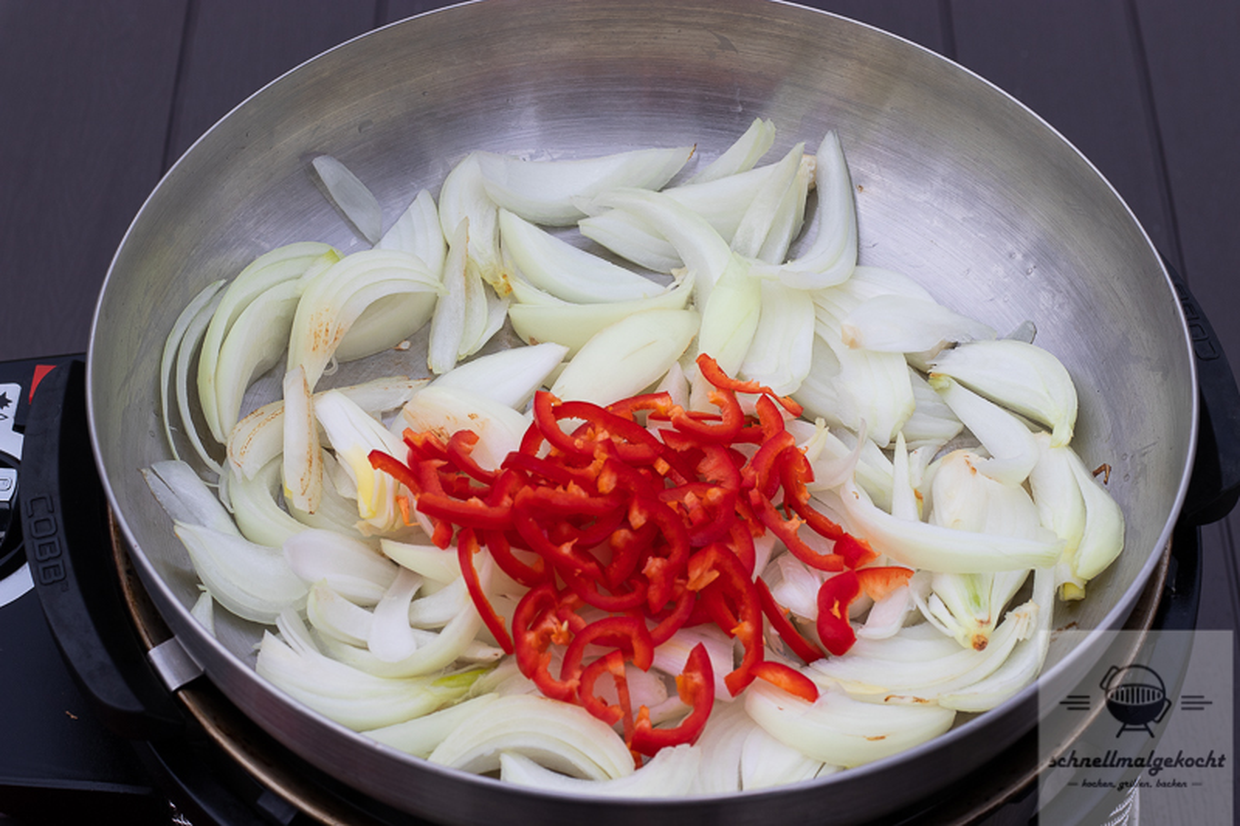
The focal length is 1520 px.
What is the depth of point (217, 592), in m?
0.428
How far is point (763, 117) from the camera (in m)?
0.557
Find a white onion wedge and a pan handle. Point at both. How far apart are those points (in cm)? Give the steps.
White onion wedge: pixel (944, 541), depth ≈ 43.0 cm
Pan handle: pixel (84, 564), depth ≈ 41.6 cm
Offset in the image plane ≈ 23.9 cm
Depth offset = 43.0 - 41.6 = 1.4 cm
Distance = √(offset in the image plane² + depth offset²) = √(23.9² + 1.4²) = 23.9 cm
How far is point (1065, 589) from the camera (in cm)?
44.2
